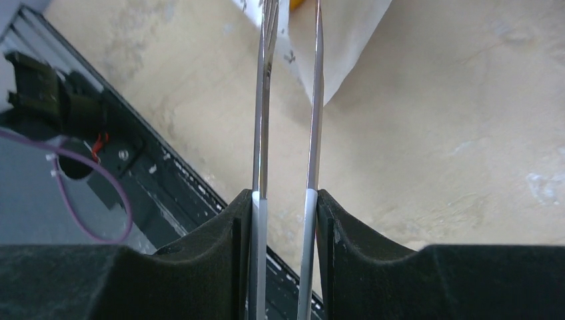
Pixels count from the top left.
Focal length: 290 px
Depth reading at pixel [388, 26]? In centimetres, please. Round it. 34
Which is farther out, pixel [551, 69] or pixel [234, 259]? pixel [551, 69]
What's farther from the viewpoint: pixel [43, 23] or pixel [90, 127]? pixel [43, 23]
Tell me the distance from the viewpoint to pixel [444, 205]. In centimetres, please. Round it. 31
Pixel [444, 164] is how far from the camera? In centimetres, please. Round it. 31
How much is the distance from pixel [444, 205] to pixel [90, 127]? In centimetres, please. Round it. 47
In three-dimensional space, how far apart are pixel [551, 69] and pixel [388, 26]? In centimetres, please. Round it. 17
